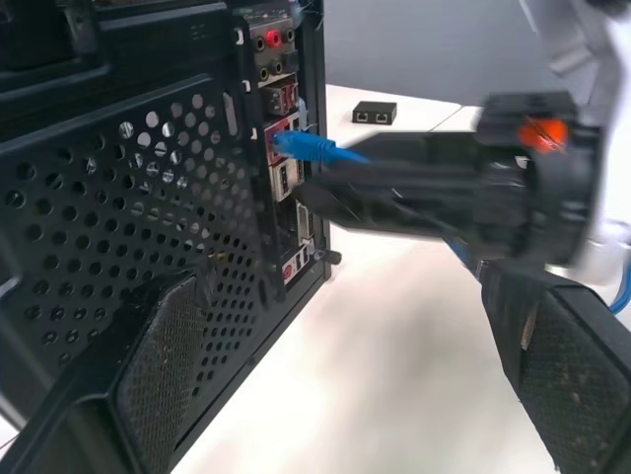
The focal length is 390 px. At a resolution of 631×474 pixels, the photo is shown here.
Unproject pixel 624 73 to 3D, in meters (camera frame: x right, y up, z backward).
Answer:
(0.078, 0.042, -0.097)

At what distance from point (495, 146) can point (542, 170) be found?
1.6cm

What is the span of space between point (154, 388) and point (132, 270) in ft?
0.27

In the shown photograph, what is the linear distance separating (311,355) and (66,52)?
0.634ft

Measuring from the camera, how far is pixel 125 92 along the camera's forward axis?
4.64 inches

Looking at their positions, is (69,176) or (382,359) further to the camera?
(382,359)

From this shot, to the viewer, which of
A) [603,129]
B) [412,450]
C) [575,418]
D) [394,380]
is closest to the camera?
[575,418]

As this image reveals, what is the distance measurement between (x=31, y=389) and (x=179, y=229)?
6.9 cm

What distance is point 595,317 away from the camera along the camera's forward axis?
65 millimetres

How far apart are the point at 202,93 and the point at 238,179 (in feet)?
0.14

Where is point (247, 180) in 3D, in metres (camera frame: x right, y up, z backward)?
(-0.031, 0.028, -0.180)

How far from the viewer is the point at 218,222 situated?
0.17 m

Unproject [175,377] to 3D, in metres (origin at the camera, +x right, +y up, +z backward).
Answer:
(-0.027, -0.027, -0.074)

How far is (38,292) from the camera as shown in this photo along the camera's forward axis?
0.11 metres

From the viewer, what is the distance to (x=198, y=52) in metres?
0.14

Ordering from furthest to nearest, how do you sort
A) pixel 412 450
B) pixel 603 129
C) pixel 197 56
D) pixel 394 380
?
pixel 394 380 > pixel 412 450 > pixel 197 56 > pixel 603 129

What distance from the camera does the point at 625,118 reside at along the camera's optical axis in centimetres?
10.3

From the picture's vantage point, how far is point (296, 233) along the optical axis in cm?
23.8

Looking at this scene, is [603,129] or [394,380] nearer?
[603,129]

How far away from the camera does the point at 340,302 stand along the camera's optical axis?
0.898 feet

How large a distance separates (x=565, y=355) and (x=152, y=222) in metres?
0.13

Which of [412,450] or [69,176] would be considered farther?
[412,450]

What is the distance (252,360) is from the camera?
0.744ft
